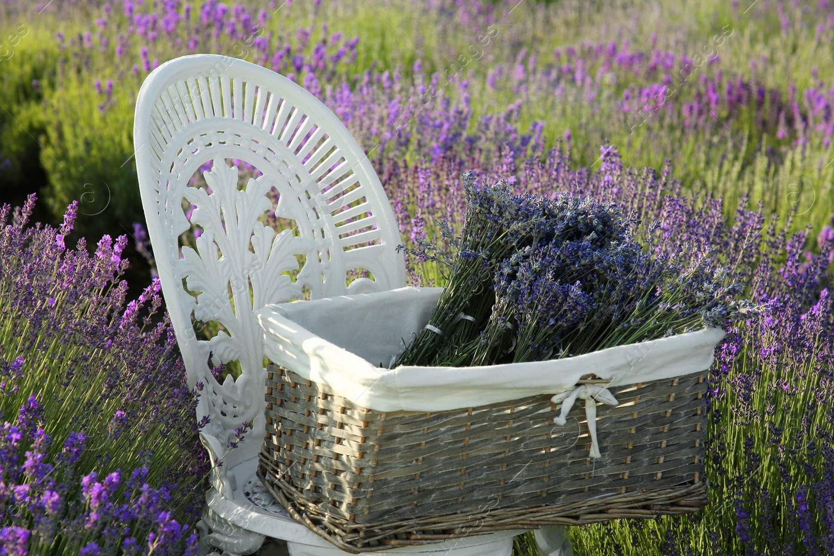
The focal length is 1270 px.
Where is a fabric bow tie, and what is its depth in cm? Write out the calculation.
Pixel: (591, 405)
Opposite edges: (582, 384), (592, 458)
Span in the image = √((592 − 582)² + (458 − 384)²) = 75 px
Real span ≈ 6.9 cm
Distance from the camera = focal length × real span ÷ span in the image = 1270 × 6.9 ÷ 75 = 116.8 cm
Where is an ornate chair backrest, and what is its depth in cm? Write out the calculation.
Pixel: (246, 216)
Opposite edges: (243, 62), (258, 449)
Span in the image = √((258 − 243)² + (449 − 62)²) = 387 px
Real span ≈ 44.2 cm
Distance from the camera = focal length × real span ÷ span in the image = 1270 × 44.2 ÷ 387 = 145.0 cm
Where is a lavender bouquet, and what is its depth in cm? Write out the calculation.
Pixel: (560, 285)
Opposite edges: (422, 259), (738, 285)
Span in the image = √((738 − 422)² + (285 − 259)²) = 317 px
Real span ≈ 32.5 cm
Distance from the camera = focal length × real span ÷ span in the image = 1270 × 32.5 ÷ 317 = 130.2 cm
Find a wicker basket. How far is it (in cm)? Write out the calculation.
Pixel: (480, 461)
Opposite edges: (258, 469), (701, 454)
Span in the image = √((701 − 258)² + (469 − 454)²) = 443 px
Real span ≈ 41.6 cm
Distance from the camera = focal length × real span ÷ span in the image = 1270 × 41.6 ÷ 443 = 119.3 cm
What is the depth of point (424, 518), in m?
1.176
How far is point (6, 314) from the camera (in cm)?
131.9
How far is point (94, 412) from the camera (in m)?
1.288
